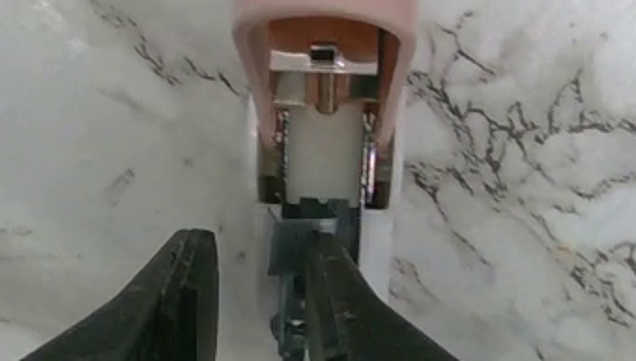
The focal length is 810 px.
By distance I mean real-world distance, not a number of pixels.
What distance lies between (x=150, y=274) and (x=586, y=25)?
3.73 inches

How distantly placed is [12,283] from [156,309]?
90 millimetres

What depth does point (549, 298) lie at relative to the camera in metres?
0.173

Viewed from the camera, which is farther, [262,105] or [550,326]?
[550,326]

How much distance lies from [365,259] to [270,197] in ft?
0.102

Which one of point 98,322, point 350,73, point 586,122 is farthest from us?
point 586,122

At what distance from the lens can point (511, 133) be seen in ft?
0.534

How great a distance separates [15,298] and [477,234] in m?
0.101

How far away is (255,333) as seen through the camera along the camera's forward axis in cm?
17.8

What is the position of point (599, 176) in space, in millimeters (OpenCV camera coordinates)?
(56, -1, 165)

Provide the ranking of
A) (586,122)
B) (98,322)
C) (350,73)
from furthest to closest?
(586,122)
(350,73)
(98,322)

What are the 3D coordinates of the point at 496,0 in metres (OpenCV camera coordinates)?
(0.034, -0.034, 0.155)

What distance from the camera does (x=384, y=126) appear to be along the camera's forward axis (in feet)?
0.481

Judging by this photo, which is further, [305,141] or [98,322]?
[305,141]

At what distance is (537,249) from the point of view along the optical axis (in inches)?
6.70

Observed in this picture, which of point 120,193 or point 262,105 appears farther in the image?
point 120,193

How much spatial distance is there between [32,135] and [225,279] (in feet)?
0.166

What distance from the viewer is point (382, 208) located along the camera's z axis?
15.8 centimetres

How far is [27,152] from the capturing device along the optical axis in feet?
0.550

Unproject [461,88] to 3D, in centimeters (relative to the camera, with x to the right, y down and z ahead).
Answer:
(2.8, -1.8, 16.0)

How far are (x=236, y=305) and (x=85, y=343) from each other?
3.37 inches

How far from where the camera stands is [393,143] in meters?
0.153

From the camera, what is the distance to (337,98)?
0.470 feet
